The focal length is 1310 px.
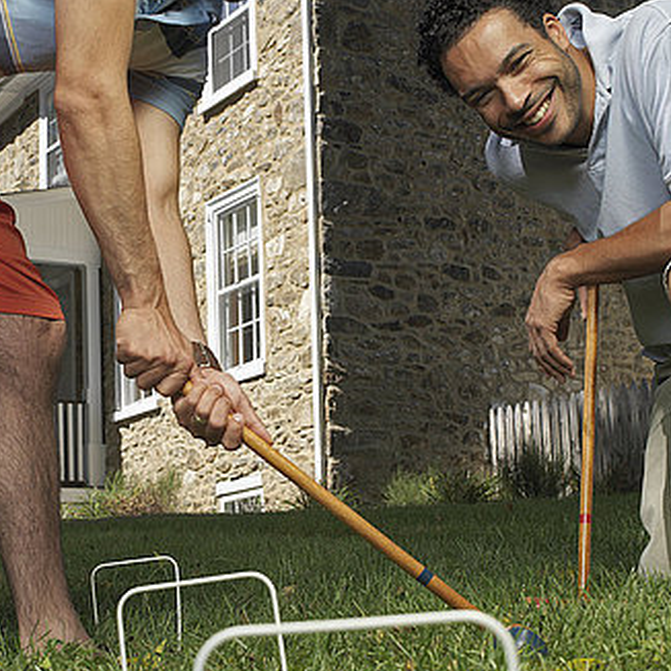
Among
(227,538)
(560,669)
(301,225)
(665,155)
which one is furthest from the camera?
(301,225)

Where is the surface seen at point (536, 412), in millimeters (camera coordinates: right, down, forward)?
(1677, 650, 11123)

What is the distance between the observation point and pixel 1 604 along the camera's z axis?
3.81 metres

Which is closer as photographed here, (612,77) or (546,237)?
(612,77)

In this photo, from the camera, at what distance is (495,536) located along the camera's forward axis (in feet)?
17.6

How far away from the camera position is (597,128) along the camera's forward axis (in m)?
3.65

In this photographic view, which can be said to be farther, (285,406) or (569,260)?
(285,406)

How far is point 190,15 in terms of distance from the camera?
3044 millimetres

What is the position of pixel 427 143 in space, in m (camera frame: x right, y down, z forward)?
(0.80, -1.70, 11.72)

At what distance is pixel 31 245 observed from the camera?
1393 centimetres

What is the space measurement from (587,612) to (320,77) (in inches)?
355

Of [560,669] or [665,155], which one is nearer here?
[560,669]

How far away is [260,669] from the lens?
2.29 metres

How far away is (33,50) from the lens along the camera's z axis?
9.39 ft

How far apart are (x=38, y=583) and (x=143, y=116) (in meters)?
1.21

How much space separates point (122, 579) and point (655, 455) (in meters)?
1.80

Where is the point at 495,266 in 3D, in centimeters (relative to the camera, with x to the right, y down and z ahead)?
(143, -62, 1197)

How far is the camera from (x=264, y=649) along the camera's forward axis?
248 cm

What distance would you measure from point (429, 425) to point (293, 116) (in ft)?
9.57

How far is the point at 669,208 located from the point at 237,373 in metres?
8.97

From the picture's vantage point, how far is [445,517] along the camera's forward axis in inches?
282

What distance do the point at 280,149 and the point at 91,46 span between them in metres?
9.09

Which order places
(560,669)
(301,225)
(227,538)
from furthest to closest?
(301,225) → (227,538) → (560,669)
